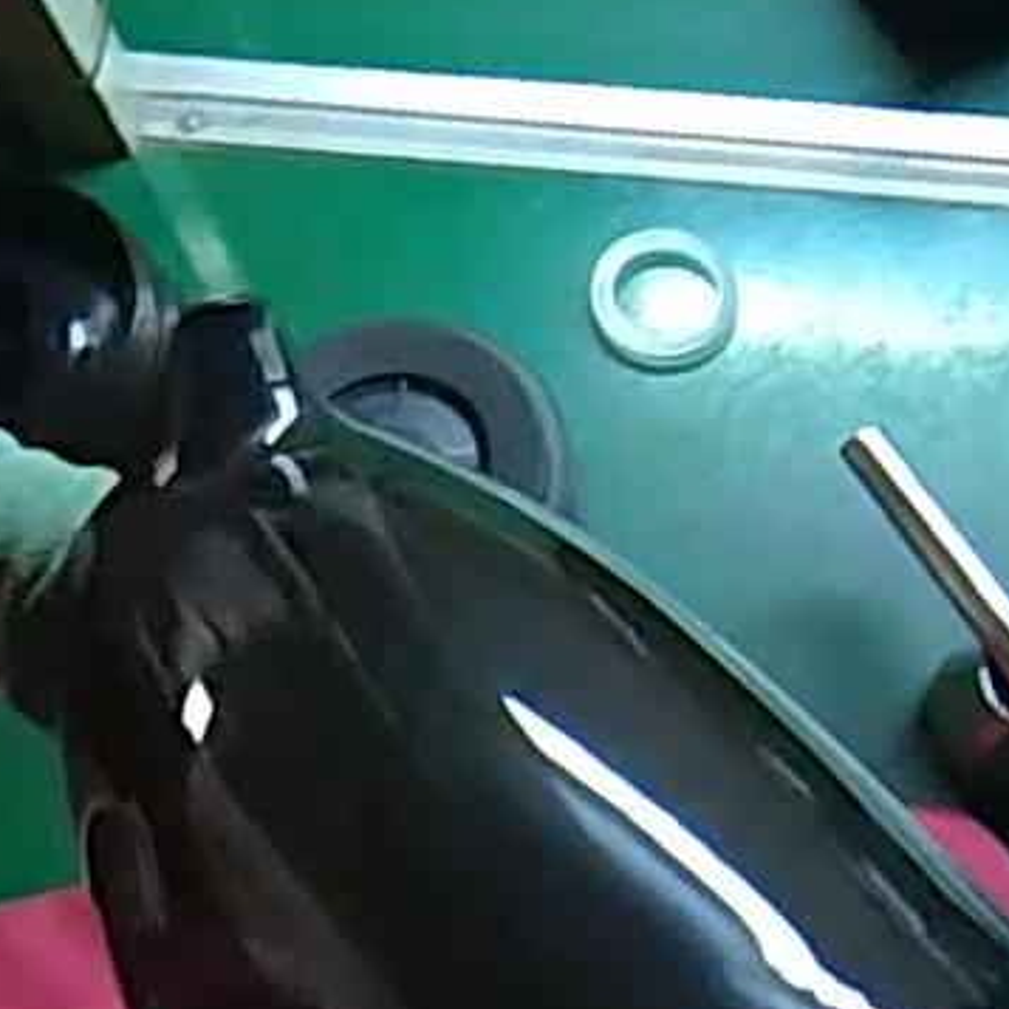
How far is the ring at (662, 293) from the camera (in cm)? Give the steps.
Opposite edges: (587, 301), (736, 301)
Real size ≈ 5.9 cm
Size in the image = 736 − 587 = 149 px
Focal length ≈ 1710 px
Depth = focal length × real size / size in the image = 1710 × 5.9 / 149 = 67.7 cm
